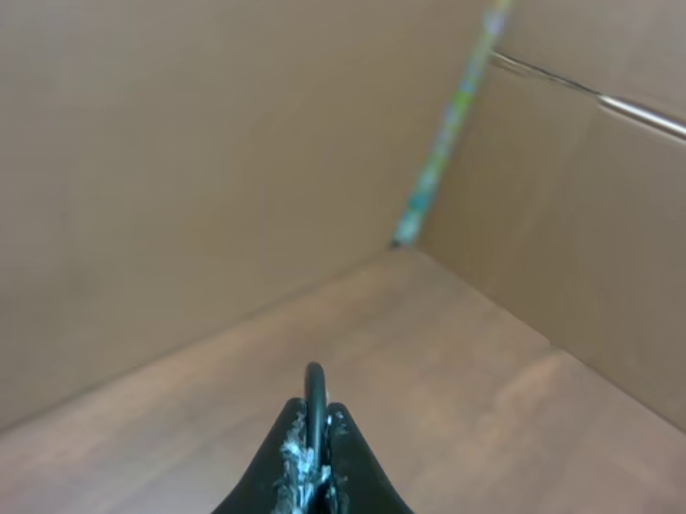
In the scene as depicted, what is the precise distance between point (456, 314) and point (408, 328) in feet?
0.417

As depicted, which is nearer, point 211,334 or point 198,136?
point 198,136

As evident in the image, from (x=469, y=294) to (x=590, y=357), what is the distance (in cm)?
26.0

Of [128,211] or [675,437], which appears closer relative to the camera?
[128,211]

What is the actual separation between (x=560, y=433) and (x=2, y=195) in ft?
2.755

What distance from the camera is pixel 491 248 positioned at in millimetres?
994

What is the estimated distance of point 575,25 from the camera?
75.9cm

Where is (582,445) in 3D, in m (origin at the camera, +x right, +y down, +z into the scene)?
(0.387, 0.307, 0.765)

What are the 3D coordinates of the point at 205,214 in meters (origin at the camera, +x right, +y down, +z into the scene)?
(-0.183, -0.057, 0.612)

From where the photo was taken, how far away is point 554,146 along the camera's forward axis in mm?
843

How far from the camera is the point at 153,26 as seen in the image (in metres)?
0.429

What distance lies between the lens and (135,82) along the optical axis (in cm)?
44.6

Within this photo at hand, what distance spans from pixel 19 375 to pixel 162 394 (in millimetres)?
182

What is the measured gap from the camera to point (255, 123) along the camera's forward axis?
23.16 inches

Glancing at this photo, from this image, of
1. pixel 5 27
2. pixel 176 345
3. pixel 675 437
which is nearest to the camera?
pixel 5 27

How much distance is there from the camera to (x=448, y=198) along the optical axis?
40.48 inches

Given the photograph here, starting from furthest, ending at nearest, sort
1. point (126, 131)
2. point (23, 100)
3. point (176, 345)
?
point (176, 345)
point (126, 131)
point (23, 100)

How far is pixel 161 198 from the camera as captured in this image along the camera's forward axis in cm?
54.4

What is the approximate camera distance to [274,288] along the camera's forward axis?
83.1 cm

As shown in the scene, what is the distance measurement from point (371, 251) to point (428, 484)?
20.26 inches

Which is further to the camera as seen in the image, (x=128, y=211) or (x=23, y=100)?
(x=128, y=211)

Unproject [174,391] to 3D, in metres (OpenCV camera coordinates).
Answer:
(-0.243, 0.193, 0.656)

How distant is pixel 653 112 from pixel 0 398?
3.222ft
